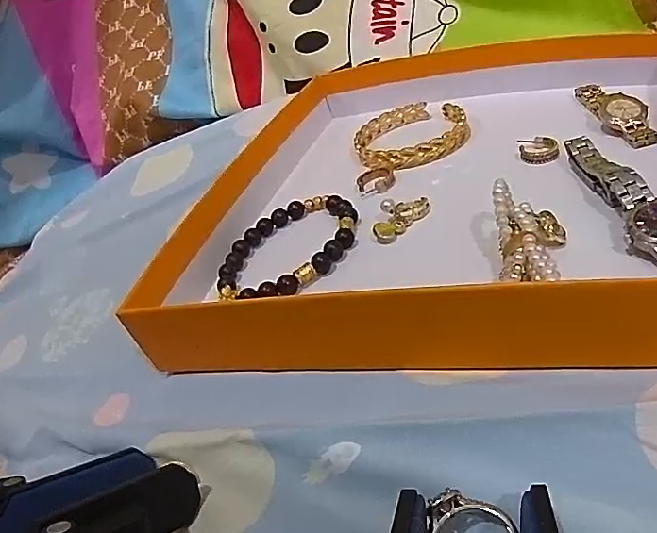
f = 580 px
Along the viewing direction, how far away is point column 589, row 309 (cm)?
13 cm
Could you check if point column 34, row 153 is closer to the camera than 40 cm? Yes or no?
no
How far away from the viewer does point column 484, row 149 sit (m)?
0.26 m
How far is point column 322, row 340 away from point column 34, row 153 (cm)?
57 cm
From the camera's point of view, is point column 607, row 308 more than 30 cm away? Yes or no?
no
